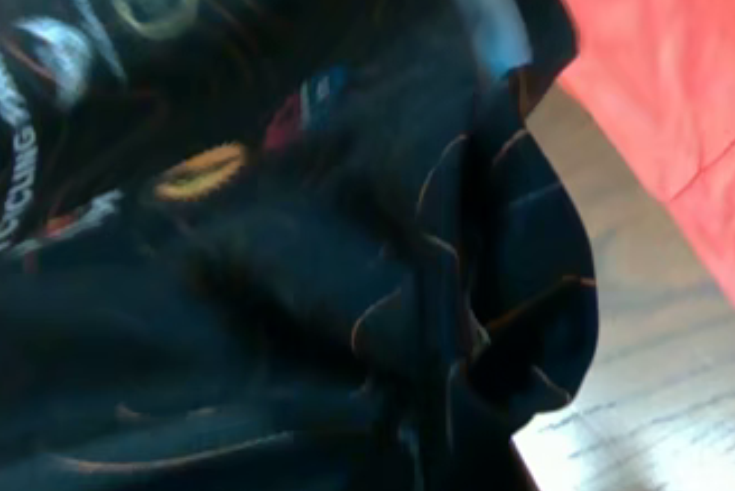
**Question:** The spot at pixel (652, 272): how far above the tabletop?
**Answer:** It's 0.000 m up.

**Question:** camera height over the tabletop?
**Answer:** The camera is at 0.336 m.

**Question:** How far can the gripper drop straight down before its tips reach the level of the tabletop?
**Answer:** I'd estimate 0.246 m.

